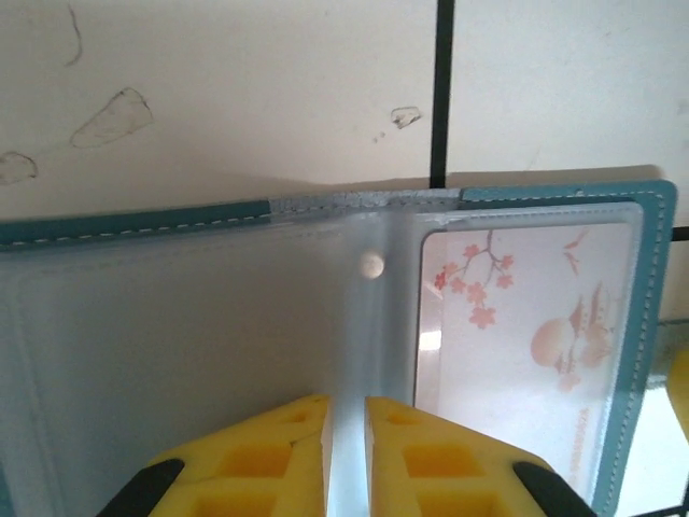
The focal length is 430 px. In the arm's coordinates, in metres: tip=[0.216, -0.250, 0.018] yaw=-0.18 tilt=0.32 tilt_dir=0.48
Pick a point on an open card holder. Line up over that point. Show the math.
Open card holder: at (140, 212)
Going straight down, the gripper lands at: (337, 389)
Gap right in the image ≈ -0.040 m
Gap up in the image ≈ 0.045 m
Image right, in the arm's axes = (cos(yaw), sin(yaw)) = (cos(-0.18), sin(-0.18)) = (0.984, -0.179)
Image up, in the arm's axes = (-sin(yaw), cos(yaw)) = (0.179, 0.984)
Move = gap right × image right + gap up × image up = -0.040 × (0.984, -0.179) + 0.045 × (0.179, 0.984) = (-0.031, 0.051) m
New position = tip + move = (0.216, -0.250) + (-0.031, 0.051) = (0.185, -0.199) m
Length of the move = √((-0.031)² + 0.051²) = 0.060 m
Lined up already (within 0.02 m)? 0.060 ≥ 0.02, so no
